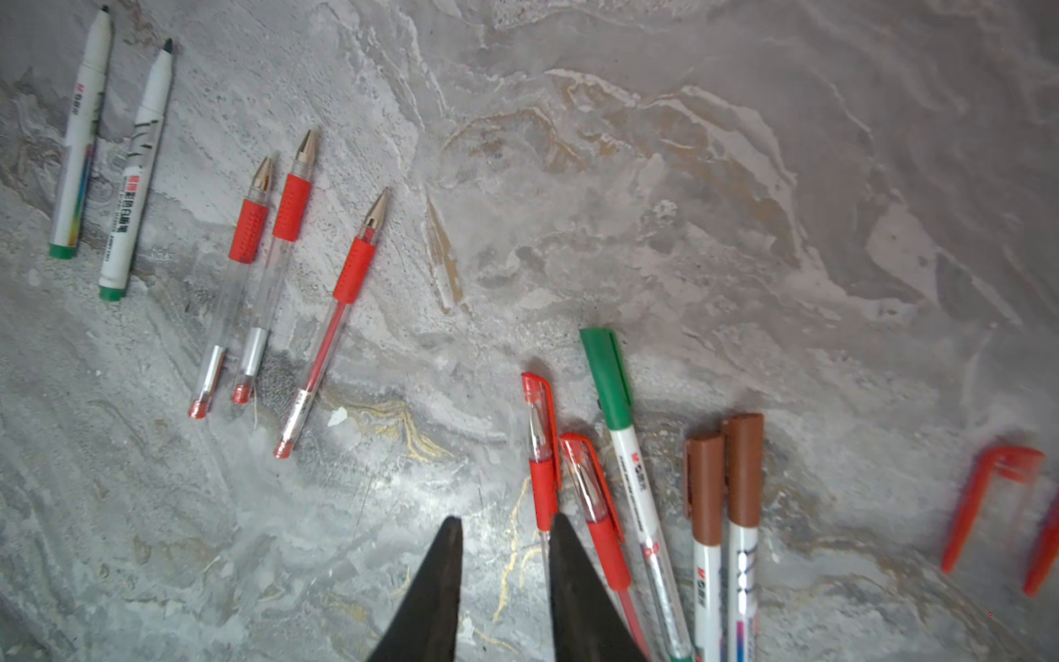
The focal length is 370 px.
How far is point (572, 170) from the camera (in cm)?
16.2
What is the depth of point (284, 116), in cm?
18.7
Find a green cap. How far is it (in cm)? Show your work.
Location: (609, 379)
Endpoints: (595, 327), (623, 429)
Size in the image = sqrt((623 - 595)**2 + (429 - 327)**2) = 106 px
Actual size ~ 4.1 cm
Depth = focal length * actual size / size in the image = 370 * 4.1 / 106 = 14.3 cm
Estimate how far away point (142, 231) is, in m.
0.208
